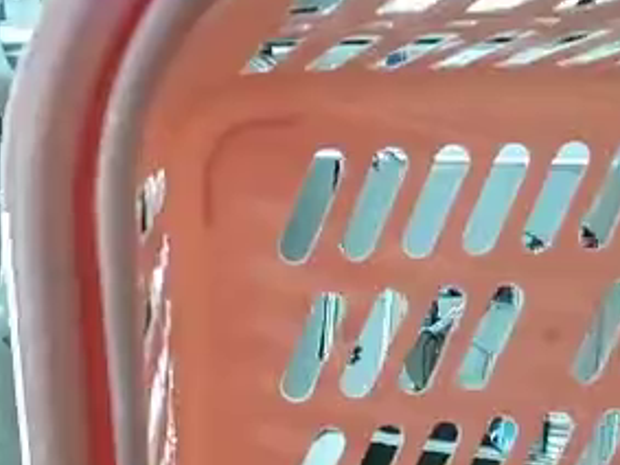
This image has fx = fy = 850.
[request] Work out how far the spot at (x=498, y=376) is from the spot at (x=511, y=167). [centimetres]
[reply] 6.5
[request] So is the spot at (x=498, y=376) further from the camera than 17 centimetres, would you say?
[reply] yes
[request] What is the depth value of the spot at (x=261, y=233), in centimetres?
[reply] 25.8
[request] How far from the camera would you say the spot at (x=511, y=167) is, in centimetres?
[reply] 26.7
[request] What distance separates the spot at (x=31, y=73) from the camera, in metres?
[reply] 0.090
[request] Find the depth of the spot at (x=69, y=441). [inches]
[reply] 3.6
